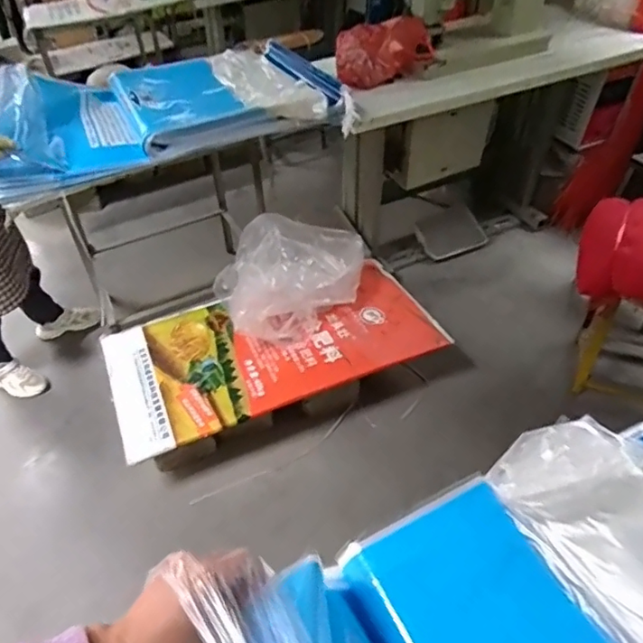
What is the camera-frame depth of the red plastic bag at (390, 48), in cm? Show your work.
Edges: (336, 67), (430, 36)
Physical size across the view ≈ 32.6 cm
Size in the image = √((430 − 336)² + (67 − 36)²) = 99 px
Focal length ≈ 530 px
Distance from the camera = focal length × physical size ÷ size in the image = 530 × 32.6 ÷ 99 = 174.5 cm
